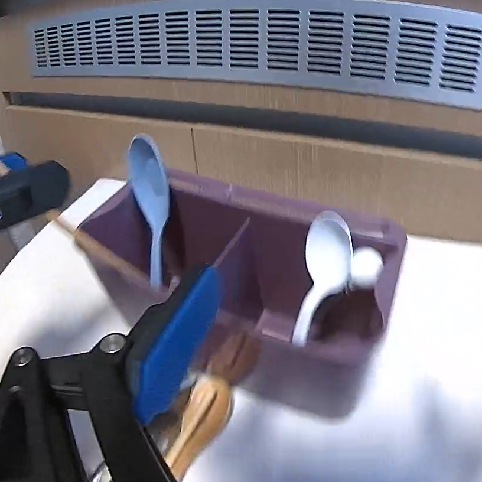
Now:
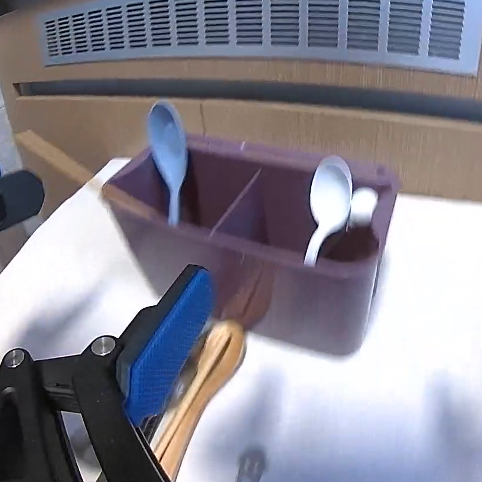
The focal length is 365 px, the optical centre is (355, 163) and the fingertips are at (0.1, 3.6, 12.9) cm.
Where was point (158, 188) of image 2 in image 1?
[139, 227]
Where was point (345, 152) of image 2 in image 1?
[346, 190]
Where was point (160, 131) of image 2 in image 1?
[141, 166]
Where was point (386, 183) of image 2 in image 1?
[391, 242]
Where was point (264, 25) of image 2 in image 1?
[261, 47]
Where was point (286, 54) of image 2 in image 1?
[284, 80]
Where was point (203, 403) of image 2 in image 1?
[189, 459]
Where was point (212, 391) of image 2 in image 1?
[198, 448]
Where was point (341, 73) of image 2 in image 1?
[343, 103]
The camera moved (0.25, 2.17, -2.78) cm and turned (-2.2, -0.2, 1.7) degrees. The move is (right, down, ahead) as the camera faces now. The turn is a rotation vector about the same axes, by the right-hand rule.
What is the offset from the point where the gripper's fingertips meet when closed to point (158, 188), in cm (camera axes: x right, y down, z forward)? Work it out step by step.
In image 1: (139, 227)
Lens distortion: too large to triangulate
Depth by eye ≈ 24.6 cm
Right of the camera ≈ -14.9 cm
Down from the camera ≈ 1.9 cm
From the fingertips = (right, down, depth) − fingertips = (-14.9, 1.9, 24.6) − (0.1, 3.6, 12.9) = (-15.0, -1.7, 11.7) cm
Between the fingers? no
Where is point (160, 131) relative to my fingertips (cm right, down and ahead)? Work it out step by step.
In image 1: (141, 166)
Lens distortion: too large to triangulate
Depth by eye ≈ 24.0 cm
Right of the camera ≈ -14.3 cm
Down from the camera ≈ -2.4 cm
From the fingertips = (right, down, depth) − fingertips = (-14.3, -2.4, 24.0) − (0.1, 3.6, 12.9) = (-14.4, -6.0, 11.1) cm
Between the fingers? no
